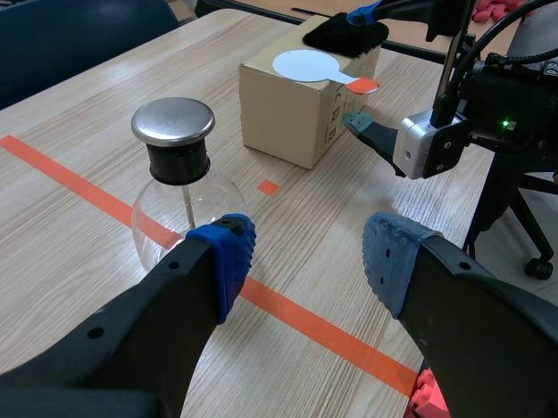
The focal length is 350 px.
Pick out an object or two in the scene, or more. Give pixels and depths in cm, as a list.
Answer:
- flask [178, 194]: 23.8 cm

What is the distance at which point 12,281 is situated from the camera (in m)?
0.31

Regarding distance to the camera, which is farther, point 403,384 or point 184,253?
point 403,384

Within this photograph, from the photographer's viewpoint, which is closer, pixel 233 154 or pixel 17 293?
pixel 17 293

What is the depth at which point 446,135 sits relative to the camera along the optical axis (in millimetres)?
232

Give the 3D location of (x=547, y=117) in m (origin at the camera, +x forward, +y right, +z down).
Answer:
(0.251, 0.194, -0.067)

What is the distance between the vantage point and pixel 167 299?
3.48 inches

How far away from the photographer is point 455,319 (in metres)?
0.09

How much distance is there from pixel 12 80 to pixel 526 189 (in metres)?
1.54

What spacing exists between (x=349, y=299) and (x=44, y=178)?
14.01 inches

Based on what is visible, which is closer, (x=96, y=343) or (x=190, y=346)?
(x=96, y=343)

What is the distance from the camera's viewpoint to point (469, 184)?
40.3cm

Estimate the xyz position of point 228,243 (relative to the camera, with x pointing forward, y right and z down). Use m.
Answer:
(0.117, -0.017, 0.012)

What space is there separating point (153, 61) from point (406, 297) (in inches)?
23.47

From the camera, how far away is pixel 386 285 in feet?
0.42

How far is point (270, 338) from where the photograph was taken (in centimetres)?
27.7

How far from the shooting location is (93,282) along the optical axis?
12.11 inches

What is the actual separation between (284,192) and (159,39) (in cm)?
44.3
